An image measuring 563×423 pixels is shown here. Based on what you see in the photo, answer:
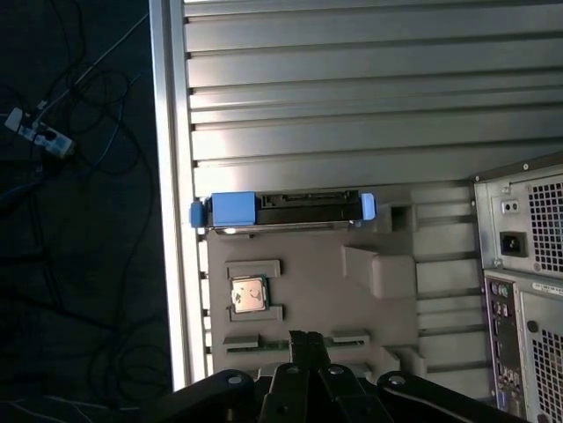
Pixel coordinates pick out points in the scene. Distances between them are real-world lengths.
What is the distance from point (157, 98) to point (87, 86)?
1016 millimetres

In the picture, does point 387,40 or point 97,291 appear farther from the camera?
point 97,291

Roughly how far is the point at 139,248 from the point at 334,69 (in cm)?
99.2

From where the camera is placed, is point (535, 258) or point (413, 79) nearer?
point (535, 258)

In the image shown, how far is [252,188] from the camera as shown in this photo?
37.3 cm

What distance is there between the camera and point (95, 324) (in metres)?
1.159

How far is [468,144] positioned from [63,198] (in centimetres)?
122.5

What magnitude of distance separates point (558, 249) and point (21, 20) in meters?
1.583

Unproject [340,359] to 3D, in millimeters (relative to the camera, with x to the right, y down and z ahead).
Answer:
(62, 150, 362)

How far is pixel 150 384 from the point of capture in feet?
3.829

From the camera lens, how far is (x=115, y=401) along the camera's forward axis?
1.164 metres

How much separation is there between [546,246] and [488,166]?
115mm

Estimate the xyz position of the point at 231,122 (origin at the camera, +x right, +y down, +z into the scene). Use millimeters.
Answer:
(-54, -100, 376)

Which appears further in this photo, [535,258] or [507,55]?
[507,55]

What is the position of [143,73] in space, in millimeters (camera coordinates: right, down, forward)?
(-472, -487, 1187)

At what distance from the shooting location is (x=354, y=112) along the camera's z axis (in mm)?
377

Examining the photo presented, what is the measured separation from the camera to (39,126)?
3.775ft

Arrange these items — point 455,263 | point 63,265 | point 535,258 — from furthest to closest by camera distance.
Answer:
point 63,265
point 455,263
point 535,258

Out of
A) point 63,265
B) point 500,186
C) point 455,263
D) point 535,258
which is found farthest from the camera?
point 63,265

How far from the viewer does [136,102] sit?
118.5 centimetres

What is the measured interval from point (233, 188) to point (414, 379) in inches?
11.46

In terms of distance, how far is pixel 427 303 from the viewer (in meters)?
0.373

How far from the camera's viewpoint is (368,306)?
36.6 cm
